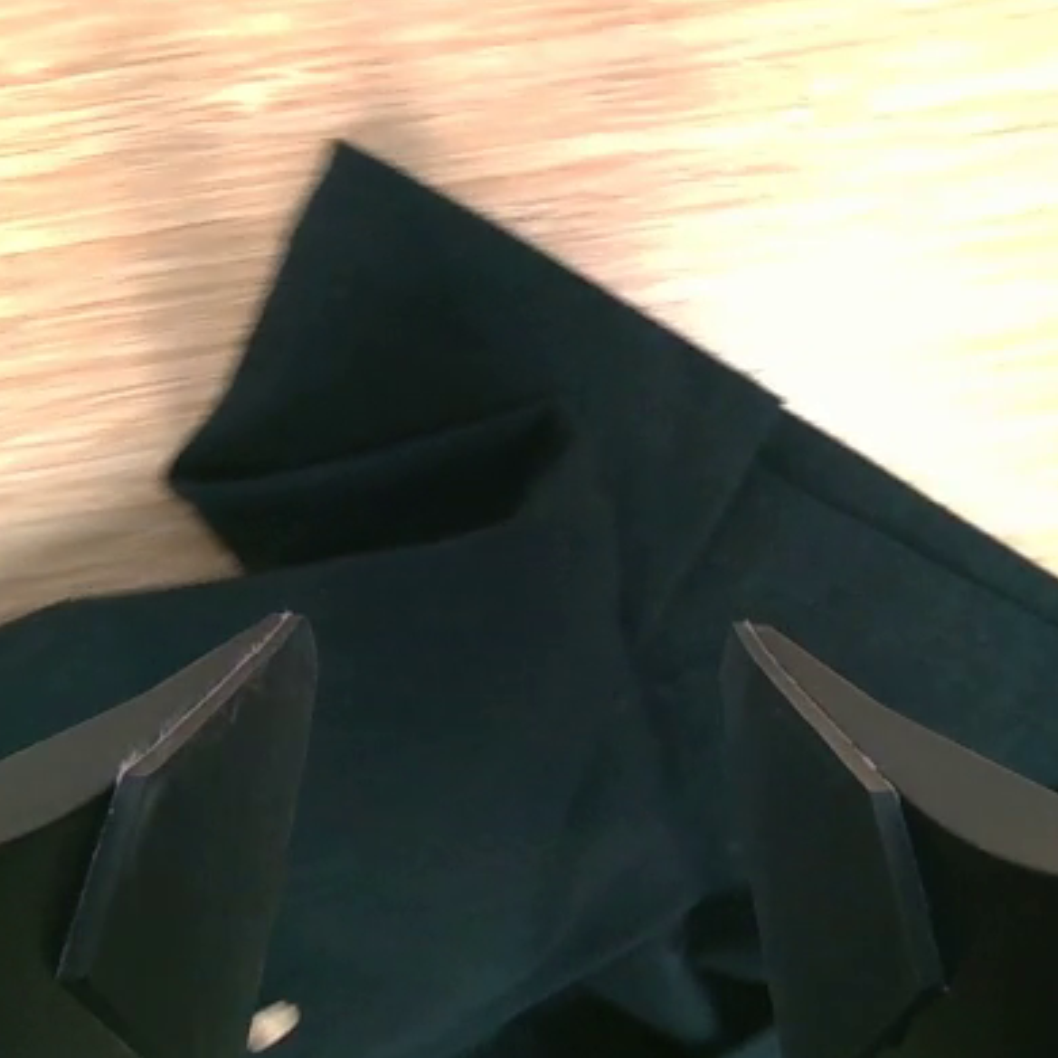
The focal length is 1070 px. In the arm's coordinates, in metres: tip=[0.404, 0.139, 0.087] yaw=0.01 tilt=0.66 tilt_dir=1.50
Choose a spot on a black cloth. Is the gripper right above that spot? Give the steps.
Black cloth: at (522, 503)
Spot straight below the gripper: (497, 547)
Error right in the picture ≈ 0.005 m
Error up in the picture ≈ 0.008 m
Picture right, in the arm's axes = (cos(yaw), sin(yaw)) = (cos(0.01), sin(0.01)) = (1.000, 0.010)
Picture up, in the arm's axes = (-sin(yaw), cos(yaw)) = (-0.010, 1.000)
Move = error right · picture right + error up · picture up = 0.005 · (1.000, 0.010) + 0.008 · (-0.010, 1.000) = (0.005, 0.008) m
Target = tip + move = (0.404, 0.139) + (0.005, 0.008) = (0.409, 0.147) m
Length of the move = √(0.005² + 0.008²) = 0.009 m
Lined up (within 0.02 m)? 0.009 < 0.02, so yes
